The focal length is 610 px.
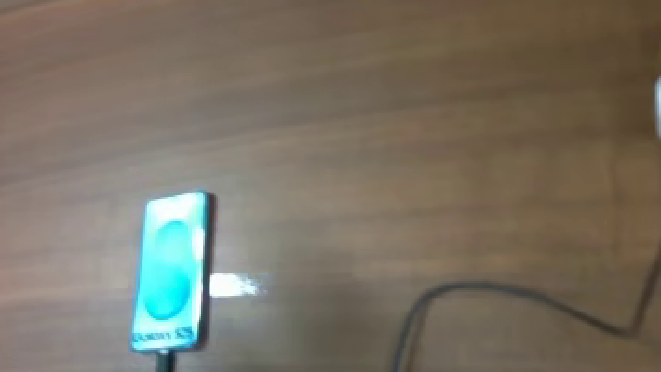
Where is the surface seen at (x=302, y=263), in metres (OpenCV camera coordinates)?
(-0.022, 0.067, 0.528)

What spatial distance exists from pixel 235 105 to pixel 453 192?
0.25 metres

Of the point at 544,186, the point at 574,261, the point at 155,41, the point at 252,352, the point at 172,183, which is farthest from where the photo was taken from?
the point at 155,41

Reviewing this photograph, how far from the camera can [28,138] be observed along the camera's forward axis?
28.88 inches

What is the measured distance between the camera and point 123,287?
1.964 feet

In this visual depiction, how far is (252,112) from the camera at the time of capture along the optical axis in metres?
0.61

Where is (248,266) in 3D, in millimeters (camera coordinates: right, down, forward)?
(-70, 72, 550)

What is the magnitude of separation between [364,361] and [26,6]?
0.65 metres

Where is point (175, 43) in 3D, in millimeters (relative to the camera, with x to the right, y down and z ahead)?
(-165, -155, 694)

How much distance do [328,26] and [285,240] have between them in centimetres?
22.2

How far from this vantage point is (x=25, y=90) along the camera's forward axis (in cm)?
76.7

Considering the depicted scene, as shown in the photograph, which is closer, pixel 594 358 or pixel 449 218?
pixel 594 358

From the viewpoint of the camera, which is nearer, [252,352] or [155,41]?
[252,352]

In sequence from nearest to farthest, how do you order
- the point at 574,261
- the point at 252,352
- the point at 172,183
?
the point at 574,261 < the point at 252,352 < the point at 172,183

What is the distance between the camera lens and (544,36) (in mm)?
510

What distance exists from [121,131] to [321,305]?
12.32 inches

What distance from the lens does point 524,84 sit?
1.644 ft

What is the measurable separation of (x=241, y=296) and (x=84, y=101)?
12.75 inches

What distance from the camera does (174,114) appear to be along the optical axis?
25.81 inches

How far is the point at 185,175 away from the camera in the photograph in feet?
2.03

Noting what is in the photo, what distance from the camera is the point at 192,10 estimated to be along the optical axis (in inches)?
27.62

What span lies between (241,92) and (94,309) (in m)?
0.25
